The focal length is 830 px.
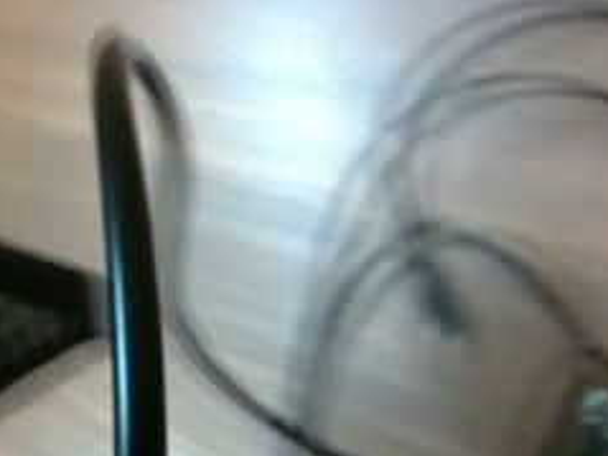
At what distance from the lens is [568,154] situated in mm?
355

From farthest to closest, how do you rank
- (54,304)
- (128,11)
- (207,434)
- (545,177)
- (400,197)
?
(128,11)
(207,434)
(400,197)
(545,177)
(54,304)

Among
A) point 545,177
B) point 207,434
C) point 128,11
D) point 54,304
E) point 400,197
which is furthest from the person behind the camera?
point 128,11

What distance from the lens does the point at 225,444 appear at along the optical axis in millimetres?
406

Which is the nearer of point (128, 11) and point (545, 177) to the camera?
point (545, 177)

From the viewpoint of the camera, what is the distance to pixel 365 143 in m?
0.395

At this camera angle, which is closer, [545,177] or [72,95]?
[545,177]

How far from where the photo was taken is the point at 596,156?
350mm

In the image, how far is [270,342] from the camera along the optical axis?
402mm

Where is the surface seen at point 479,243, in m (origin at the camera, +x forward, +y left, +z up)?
(0.365, -0.069, -0.007)

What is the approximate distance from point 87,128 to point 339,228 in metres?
0.172

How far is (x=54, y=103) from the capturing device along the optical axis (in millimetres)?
492

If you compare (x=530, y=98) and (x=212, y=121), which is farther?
(x=212, y=121)

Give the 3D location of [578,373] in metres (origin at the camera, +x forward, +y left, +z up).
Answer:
(0.340, -0.101, -0.056)

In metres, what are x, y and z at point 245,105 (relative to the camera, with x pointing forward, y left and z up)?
(0.427, 0.031, 0.061)

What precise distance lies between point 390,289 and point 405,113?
0.077 metres

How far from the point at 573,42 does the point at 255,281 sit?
16.6 centimetres

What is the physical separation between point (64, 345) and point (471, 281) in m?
0.220

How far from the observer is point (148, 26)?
0.464 meters

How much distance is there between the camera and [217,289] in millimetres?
420

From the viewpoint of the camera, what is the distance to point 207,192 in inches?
16.95

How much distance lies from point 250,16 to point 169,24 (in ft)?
0.169

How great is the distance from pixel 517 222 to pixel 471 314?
40 mm
